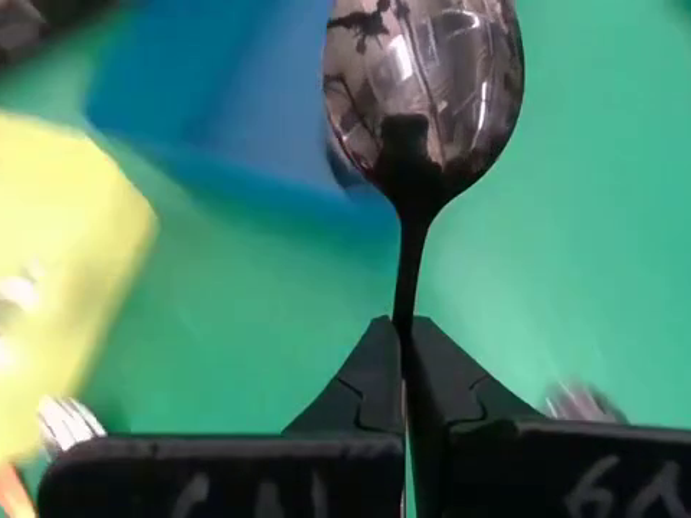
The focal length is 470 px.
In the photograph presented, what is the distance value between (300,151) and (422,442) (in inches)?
9.55

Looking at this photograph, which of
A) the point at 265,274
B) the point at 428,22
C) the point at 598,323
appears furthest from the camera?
the point at 265,274

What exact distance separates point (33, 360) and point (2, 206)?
151 millimetres

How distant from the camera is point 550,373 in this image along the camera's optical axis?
228 mm

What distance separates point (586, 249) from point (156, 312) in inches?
9.77

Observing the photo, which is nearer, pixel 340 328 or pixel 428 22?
pixel 428 22

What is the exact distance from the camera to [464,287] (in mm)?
250

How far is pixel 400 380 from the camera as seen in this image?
7.7 cm

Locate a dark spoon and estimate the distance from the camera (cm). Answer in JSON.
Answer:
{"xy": [422, 87], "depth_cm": 9.0}

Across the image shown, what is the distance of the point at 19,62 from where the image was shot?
37.1 centimetres

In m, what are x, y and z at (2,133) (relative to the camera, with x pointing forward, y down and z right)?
(0.275, -0.075, -0.206)

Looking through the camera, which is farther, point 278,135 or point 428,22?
point 278,135

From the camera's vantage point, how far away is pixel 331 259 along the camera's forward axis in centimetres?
27.1

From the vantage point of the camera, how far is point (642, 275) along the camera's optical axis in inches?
9.17

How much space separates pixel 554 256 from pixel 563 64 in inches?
4.82

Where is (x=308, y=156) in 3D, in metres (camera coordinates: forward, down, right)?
(0.294, -0.065, -0.023)

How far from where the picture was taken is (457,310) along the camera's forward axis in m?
0.247

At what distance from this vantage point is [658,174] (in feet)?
0.812
